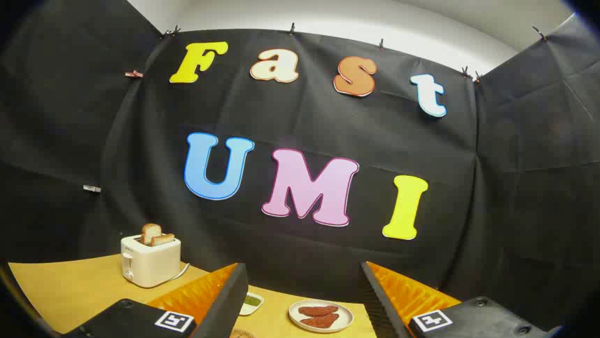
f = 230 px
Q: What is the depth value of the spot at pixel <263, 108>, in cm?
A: 97.7 cm.
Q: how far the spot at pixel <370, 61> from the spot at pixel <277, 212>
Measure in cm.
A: 93.5 cm.
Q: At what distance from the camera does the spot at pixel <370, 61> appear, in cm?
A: 100.0 cm.
